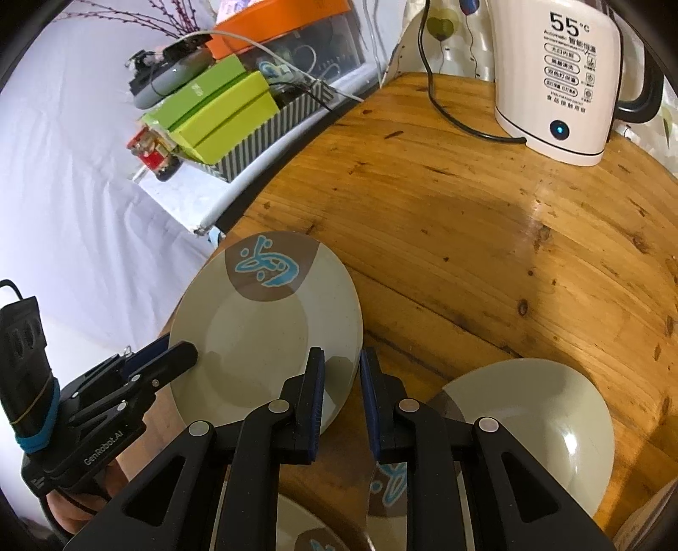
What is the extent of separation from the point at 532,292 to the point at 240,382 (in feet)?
0.65

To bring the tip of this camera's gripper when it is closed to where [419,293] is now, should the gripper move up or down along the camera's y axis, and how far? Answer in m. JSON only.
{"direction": "up", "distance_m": 0.033}

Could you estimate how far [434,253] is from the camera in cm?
17.2

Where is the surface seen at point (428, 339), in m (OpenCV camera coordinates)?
(0.055, 0.031, 0.150)

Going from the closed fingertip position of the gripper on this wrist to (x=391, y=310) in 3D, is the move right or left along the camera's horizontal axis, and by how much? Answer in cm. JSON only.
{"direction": "right", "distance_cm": 3.3}

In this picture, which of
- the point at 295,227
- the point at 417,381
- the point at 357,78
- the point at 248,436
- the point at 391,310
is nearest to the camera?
the point at 248,436

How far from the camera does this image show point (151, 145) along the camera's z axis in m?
0.38

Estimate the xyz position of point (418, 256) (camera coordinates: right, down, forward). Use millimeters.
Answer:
(56, -22, 175)

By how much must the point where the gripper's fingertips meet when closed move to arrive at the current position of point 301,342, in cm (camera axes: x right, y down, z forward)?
(-2.2, -0.6, 1.4)

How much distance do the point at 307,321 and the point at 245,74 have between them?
376 millimetres

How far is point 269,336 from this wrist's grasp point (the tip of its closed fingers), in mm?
50

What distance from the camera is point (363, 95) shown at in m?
0.38

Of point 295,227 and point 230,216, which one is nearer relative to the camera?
point 295,227

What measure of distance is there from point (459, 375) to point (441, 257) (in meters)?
0.08

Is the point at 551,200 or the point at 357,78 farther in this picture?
the point at 357,78

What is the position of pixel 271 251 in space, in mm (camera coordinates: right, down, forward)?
(-44, -24, 169)

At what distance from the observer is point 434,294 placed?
160mm

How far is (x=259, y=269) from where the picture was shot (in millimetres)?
171

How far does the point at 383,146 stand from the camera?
9.48 inches

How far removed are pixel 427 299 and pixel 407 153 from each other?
0.15 metres

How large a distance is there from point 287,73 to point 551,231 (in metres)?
0.44

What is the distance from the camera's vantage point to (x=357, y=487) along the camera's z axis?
0.12 meters

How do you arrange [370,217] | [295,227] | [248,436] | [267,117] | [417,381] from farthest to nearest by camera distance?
[267,117] > [295,227] > [370,217] > [417,381] > [248,436]

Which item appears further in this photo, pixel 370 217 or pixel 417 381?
pixel 370 217

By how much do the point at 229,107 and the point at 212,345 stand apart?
322 millimetres

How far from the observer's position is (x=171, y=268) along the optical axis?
95.2 cm

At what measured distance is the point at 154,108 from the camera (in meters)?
0.26
